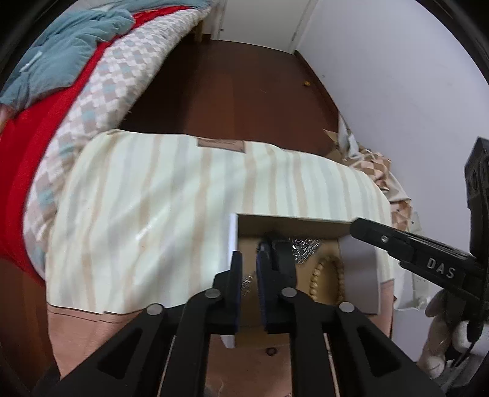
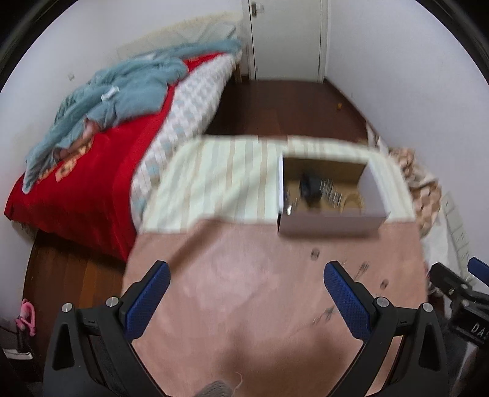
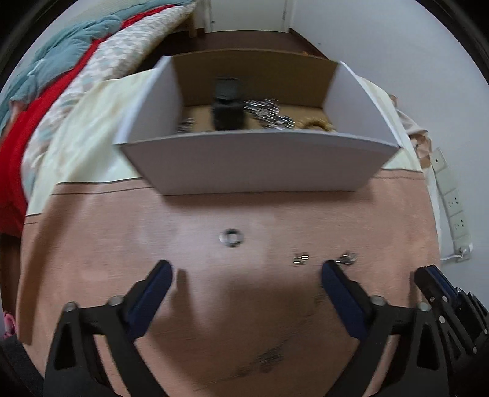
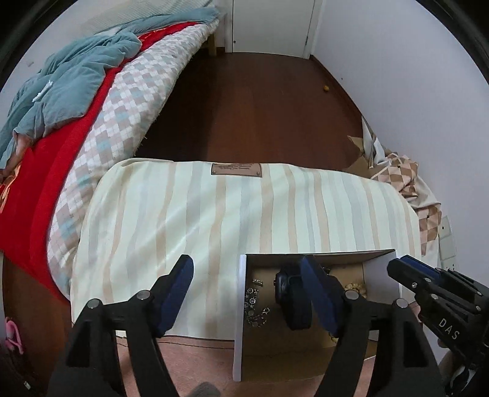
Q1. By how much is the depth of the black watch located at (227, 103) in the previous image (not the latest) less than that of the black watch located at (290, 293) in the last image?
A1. 4.3 cm

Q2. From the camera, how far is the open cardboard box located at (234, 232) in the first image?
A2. about 15.7 cm

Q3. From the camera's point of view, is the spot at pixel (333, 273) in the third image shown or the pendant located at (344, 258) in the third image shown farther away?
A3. the pendant located at (344, 258) in the third image shown

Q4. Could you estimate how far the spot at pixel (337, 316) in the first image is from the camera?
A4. about 6.2 cm

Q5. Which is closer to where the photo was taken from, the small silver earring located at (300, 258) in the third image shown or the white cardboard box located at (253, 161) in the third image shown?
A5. the white cardboard box

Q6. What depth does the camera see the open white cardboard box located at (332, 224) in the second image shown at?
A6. about 26.8 cm

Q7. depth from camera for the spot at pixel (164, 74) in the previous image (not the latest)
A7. about 12.1 cm

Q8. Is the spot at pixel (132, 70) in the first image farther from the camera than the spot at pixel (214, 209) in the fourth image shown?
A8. yes

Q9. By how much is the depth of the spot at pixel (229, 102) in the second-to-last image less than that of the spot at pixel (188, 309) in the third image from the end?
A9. 12.5 cm

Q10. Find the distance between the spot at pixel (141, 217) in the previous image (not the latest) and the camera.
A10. about 14.1 cm

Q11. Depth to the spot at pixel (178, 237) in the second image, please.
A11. about 31.5 cm

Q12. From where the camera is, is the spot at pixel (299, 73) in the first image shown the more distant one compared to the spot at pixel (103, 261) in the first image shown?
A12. yes

